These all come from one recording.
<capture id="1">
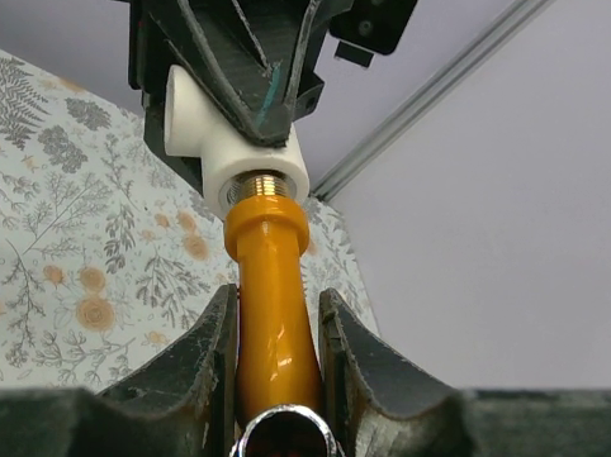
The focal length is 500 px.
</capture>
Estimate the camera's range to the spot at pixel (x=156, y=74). 0.214 m
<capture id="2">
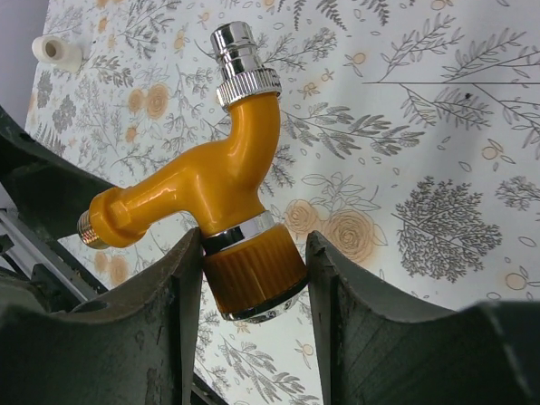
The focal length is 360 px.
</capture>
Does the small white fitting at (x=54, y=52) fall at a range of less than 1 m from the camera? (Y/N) Y
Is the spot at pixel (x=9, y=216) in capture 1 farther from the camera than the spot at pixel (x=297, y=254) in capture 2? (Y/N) Y
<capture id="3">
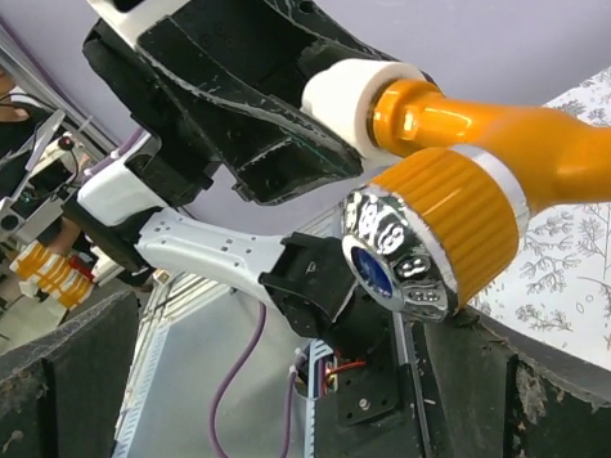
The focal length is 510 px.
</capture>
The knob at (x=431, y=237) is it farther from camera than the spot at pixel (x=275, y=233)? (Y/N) N
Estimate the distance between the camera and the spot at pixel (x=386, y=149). 0.183 m
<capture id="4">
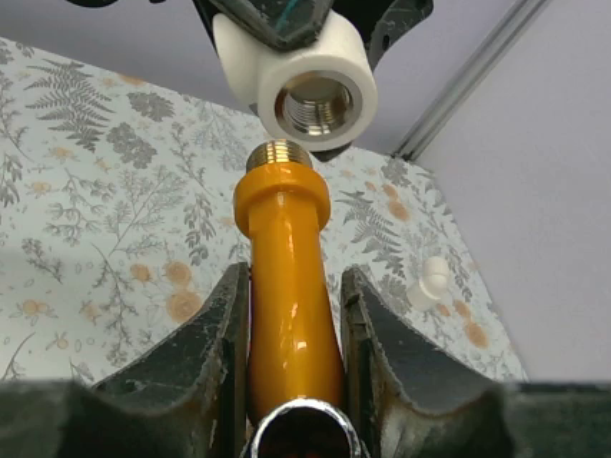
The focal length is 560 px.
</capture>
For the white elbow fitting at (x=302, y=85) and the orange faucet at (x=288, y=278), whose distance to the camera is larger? the white elbow fitting
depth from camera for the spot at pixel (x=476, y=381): 0.076 m
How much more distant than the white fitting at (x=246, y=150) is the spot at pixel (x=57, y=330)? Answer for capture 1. 0.282 m
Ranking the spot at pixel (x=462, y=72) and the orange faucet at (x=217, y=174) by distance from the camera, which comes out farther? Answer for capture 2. the spot at pixel (x=462, y=72)
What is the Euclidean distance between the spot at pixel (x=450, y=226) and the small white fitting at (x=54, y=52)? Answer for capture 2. 0.505 m
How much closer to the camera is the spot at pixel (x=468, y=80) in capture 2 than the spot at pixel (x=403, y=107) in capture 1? 0.686 m
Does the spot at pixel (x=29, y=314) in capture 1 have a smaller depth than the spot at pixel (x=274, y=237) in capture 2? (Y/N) N
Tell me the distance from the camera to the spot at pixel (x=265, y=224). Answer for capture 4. 0.144 m
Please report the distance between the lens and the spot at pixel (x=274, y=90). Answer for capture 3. 0.255 m
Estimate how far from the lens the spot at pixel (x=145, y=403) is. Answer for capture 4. 0.066 m
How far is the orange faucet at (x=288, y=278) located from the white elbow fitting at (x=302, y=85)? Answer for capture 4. 0.077 m
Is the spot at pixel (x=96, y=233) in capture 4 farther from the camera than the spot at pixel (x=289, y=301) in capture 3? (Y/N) Y
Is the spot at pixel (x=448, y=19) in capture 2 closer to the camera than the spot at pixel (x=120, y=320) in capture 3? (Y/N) N
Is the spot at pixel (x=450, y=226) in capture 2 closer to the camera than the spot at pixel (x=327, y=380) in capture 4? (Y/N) N
